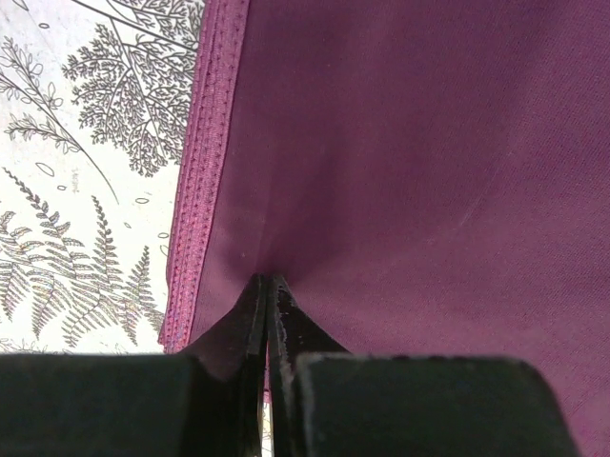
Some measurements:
> Give me the depth of the spot at pixel (437, 93). I need it in cm.
10.9 cm
> Need the closer of the spot at pixel (211, 185) and the spot at pixel (98, 275) to the camera.
The spot at pixel (211, 185)
> What's the z-distance of the spot at pixel (308, 129) from the camera (cm)?
12.1 cm
> Can you see whether the spot at pixel (505, 185) or the spot at pixel (585, 405) is farther from the camera?
The spot at pixel (585, 405)
> Please tell me the depth of the spot at pixel (62, 65) as seen from the camera. I need it in cm.
13.2 cm
